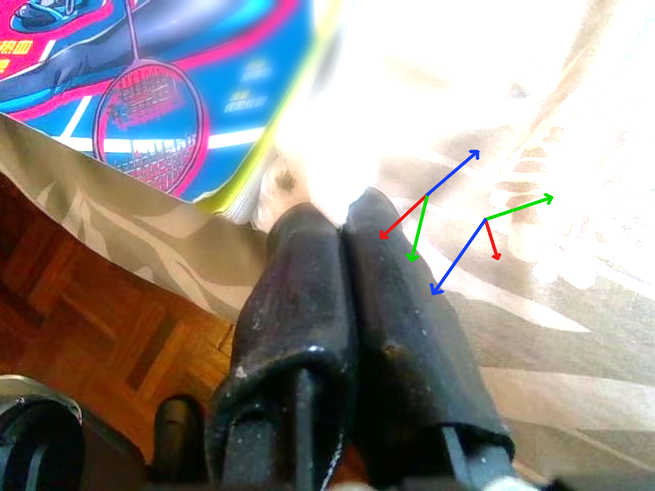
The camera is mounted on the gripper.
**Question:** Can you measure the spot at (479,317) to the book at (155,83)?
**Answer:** 0.112 meters

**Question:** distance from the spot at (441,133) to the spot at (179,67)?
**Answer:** 0.078 meters

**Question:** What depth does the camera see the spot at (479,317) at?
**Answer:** 0.100 meters

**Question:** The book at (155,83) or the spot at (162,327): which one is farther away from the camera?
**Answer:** the spot at (162,327)

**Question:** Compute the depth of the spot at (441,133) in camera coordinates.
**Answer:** 0.109 meters

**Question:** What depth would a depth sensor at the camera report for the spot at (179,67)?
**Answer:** 0.120 meters

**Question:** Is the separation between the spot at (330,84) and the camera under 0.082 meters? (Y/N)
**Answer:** N

